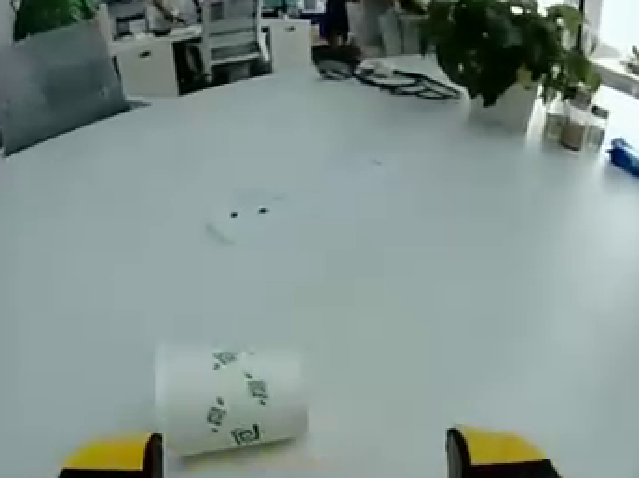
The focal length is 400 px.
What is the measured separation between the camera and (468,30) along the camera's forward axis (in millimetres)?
598

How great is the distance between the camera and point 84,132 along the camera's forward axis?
722 mm

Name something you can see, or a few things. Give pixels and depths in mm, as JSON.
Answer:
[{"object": "single white paper cup", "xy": [233, 397], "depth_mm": 193}, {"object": "potted plant", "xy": [507, 38], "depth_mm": 545}, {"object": "white table", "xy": [349, 233], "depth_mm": 410}]

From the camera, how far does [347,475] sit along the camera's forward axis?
0.208 metres

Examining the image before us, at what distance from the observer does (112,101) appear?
1.148m

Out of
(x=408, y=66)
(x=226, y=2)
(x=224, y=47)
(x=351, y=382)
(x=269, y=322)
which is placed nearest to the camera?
(x=351, y=382)

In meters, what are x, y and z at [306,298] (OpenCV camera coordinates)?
(-0.011, 0.051, 0.333)

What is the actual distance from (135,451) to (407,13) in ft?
5.063

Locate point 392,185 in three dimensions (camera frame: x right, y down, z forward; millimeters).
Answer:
(93, -69, 494)

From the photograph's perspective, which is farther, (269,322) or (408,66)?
(408,66)

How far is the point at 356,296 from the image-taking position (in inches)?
13.18

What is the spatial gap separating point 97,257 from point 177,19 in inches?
152.69

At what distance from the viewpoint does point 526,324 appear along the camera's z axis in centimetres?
30.3

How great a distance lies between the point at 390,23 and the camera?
130.9cm

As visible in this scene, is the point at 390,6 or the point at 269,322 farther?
the point at 390,6

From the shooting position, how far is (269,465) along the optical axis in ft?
0.696

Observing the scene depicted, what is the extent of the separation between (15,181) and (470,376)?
75.1cm

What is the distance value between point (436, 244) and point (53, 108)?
1242 millimetres
